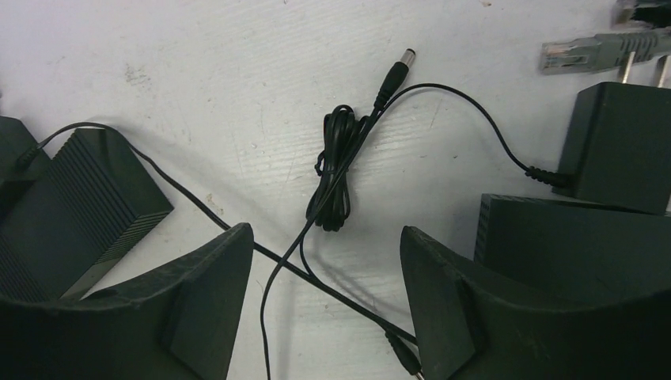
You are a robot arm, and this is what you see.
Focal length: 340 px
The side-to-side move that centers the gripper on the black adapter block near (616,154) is 5 in to the right.
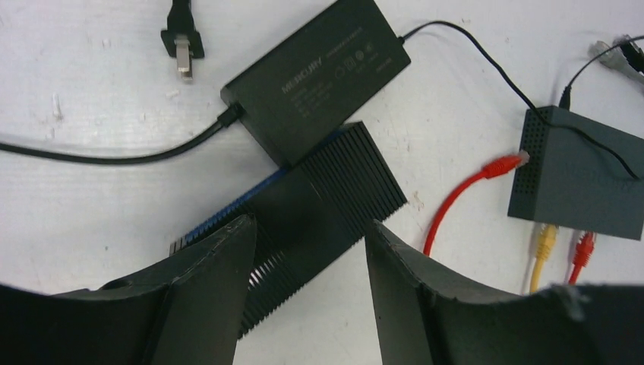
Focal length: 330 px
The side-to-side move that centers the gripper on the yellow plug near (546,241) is 8 in to the right.
